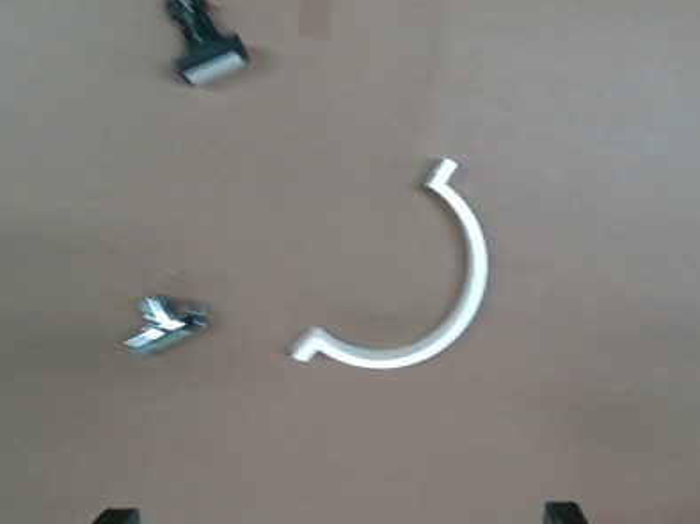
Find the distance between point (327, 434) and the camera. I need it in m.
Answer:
0.57 meters
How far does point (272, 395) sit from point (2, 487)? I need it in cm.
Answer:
23 centimeters
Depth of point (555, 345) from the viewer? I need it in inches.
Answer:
22 inches
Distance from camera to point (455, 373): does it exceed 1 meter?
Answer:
nope
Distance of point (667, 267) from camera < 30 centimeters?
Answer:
nope
